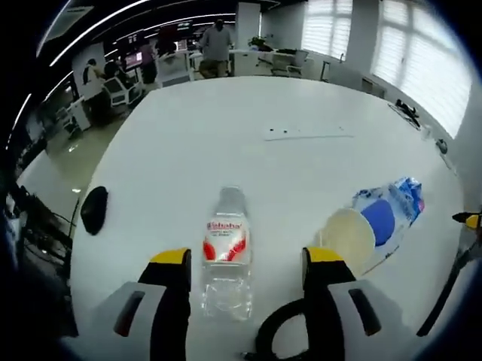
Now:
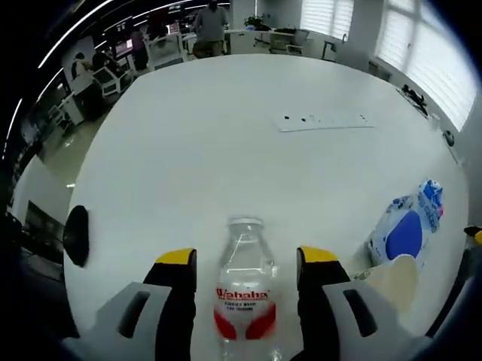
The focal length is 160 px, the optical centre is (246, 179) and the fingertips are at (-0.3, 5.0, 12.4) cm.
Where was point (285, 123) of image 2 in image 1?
[271, 134]
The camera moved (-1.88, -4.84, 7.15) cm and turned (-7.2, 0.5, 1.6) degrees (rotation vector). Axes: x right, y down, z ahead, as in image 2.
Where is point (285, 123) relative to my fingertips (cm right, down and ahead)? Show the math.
Same point in image 1: (271, 134)
Lens distortion: too large to triangulate
Estimated depth ≈ 26.8 cm
Right of the camera ≈ 7.1 cm
Down from the camera ≈ -10.1 cm
From the fingertips = (right, down, depth) - fingertips = (7.1, -10.1, 26.8) - (-0.3, 5.0, 12.4) = (7.4, -15.1, 14.4) cm
Is that point where the fingertips would close? no
